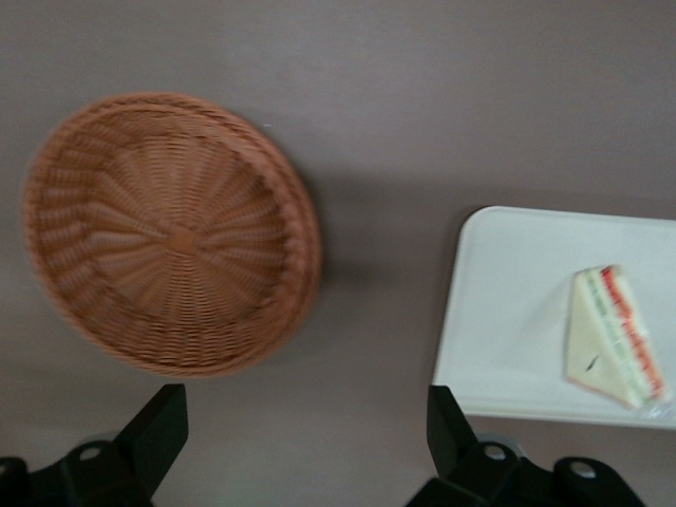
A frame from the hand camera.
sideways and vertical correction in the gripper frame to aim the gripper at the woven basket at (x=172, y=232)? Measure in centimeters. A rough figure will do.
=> 17 cm to the left / 3 cm up
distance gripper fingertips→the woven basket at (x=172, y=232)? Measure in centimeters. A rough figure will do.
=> approx. 33 cm
